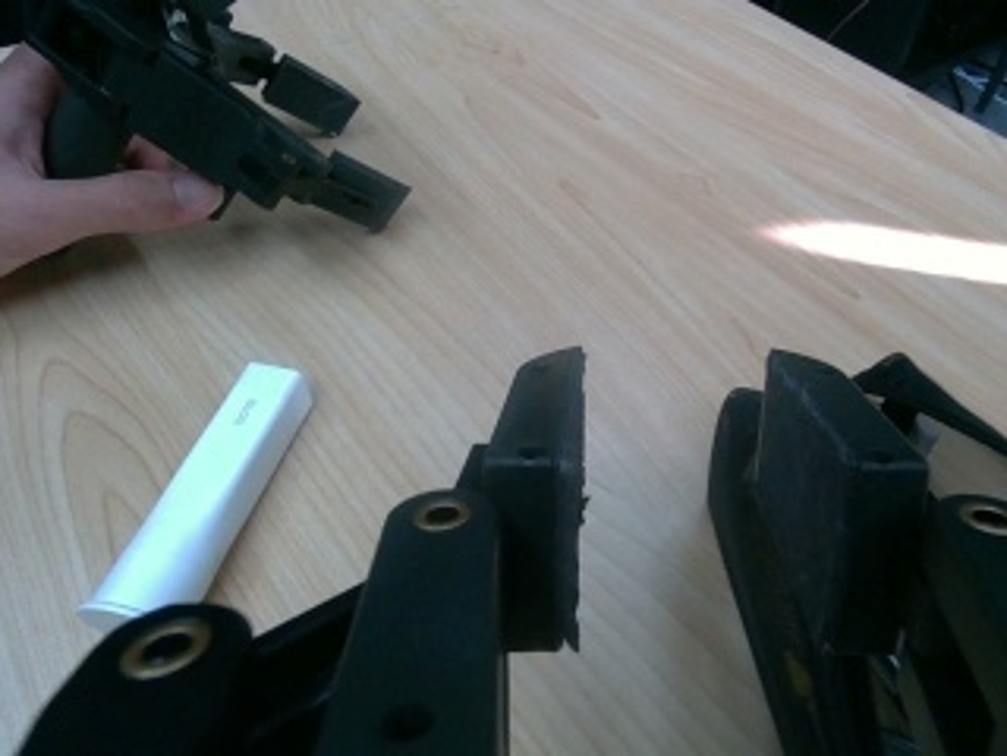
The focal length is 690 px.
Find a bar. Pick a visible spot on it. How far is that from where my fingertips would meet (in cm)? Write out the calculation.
Where the fingertips would meet: pixel (660, 417), depth ~ 11.2 cm
Bar: pixel (199, 486), depth ~ 20.1 cm
Ahead = object depth - fingertip depth = 20.1 - 11.2 = 8.9 cm
Right of the fingertips ~ -12.9 cm
Down from the fingertips ~ 2.6 cm
Straight-line distance = sqrt(ahead**2 + right**2 + down**2) = sqrt(8.9**2 + (-12.9)**2 + 2.6**2) = 15.9 cm
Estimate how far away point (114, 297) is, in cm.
27.1
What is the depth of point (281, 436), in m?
0.225
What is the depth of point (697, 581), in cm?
21.7
